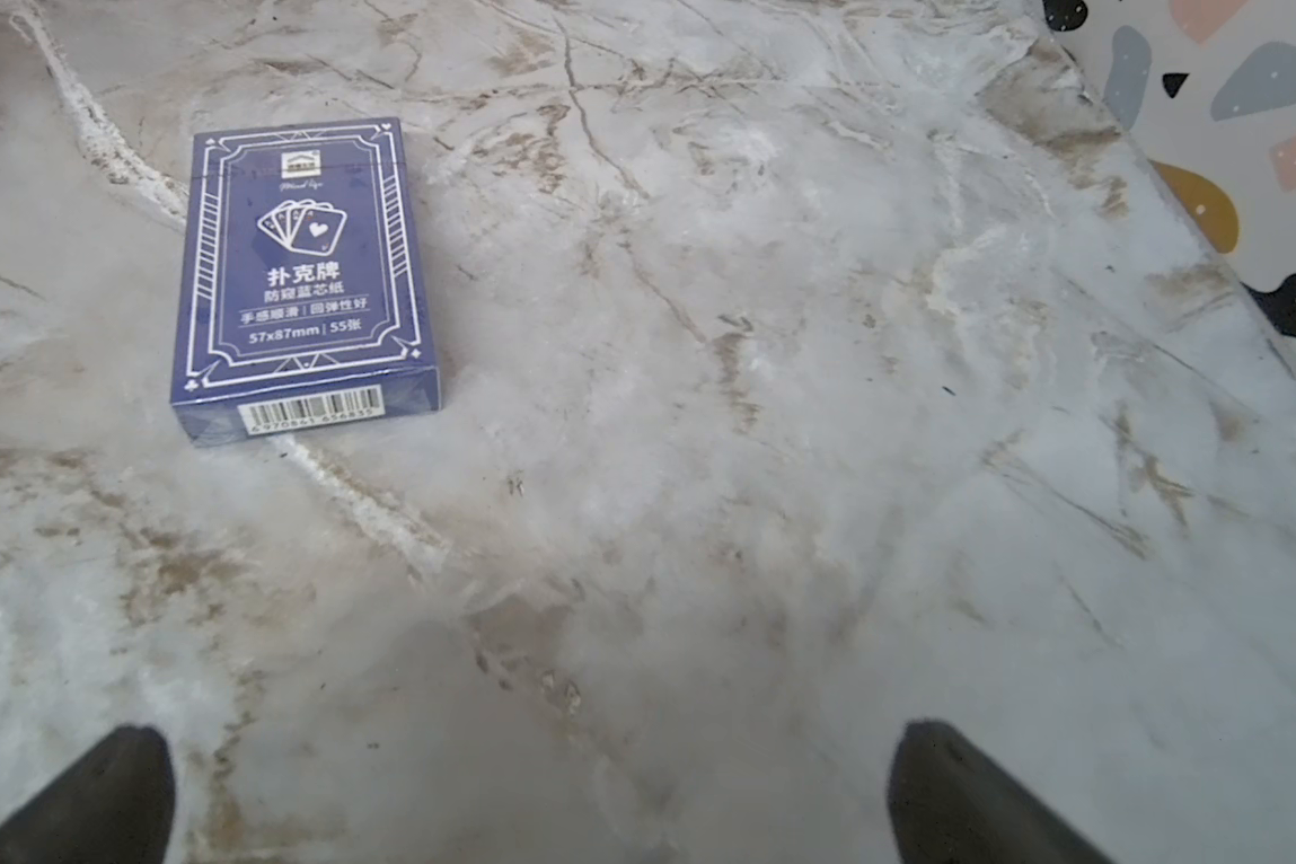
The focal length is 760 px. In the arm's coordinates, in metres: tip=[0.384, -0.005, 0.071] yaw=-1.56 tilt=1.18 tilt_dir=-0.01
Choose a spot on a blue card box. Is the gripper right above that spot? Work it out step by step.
Blue card box: pixel (307, 278)
Where the gripper would land: (522, 847)
Error right in the image ≈ -0.057 m
Error up in the image ≈ 0.108 m
Image right, in the arm's axes = (cos(yaw), sin(yaw)) = (cos(-1.56), sin(-1.56)) = (0.011, -1.000)
Image up, in the arm's axes = (-sin(yaw), cos(yaw)) = (1.000, 0.011)
Move = error right * image right + error up * image up = -0.057 * (0.011, -1.000) + 0.108 * (1.000, 0.011) = (0.107, 0.058) m
Target = tip + move = (0.384, -0.005) + (0.107, 0.058) = (0.491, 0.053) m
Distance to move = sqrt(0.107^2 + 0.058^2) = 0.122 m
Lined up (within 0.02 m)? 0.122 >= 0.02, so no
